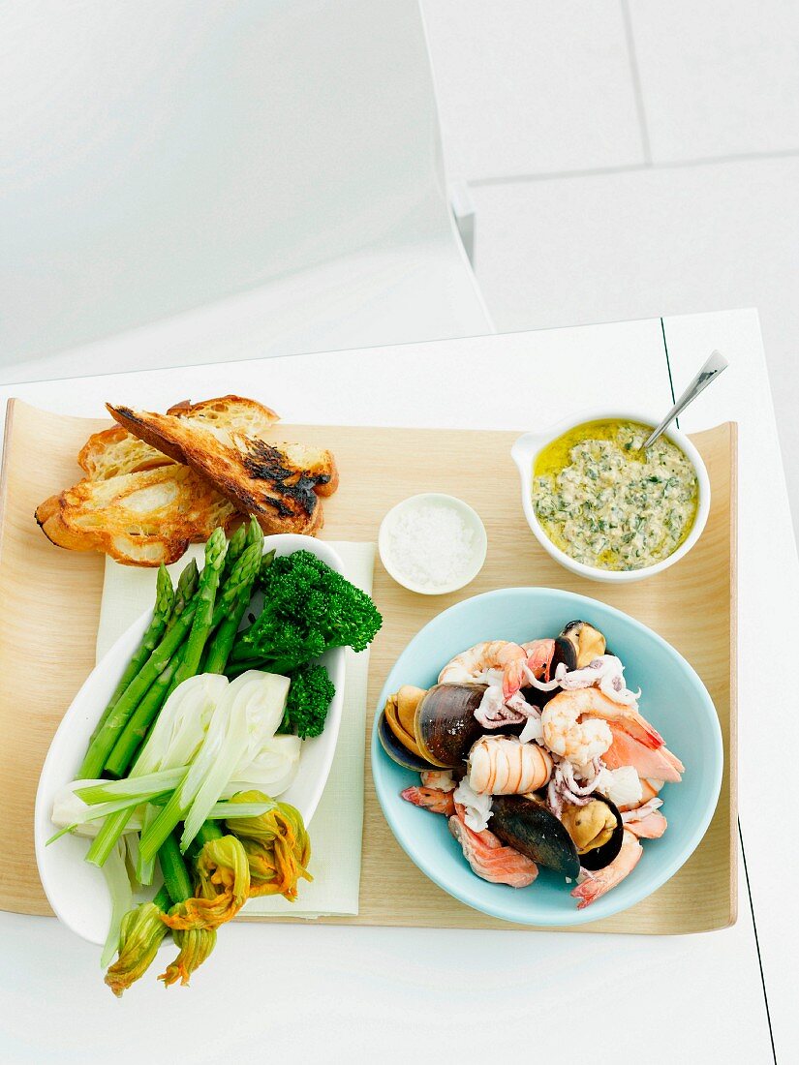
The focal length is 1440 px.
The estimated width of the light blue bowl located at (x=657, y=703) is 8.4 in.
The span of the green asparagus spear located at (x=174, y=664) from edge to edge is 0.7 in.
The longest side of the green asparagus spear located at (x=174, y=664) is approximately 6.3 in.
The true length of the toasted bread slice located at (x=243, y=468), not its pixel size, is 6.0 in.
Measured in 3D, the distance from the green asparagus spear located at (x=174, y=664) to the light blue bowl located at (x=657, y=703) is 11.8 in.
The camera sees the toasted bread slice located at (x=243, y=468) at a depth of 36.9 in.
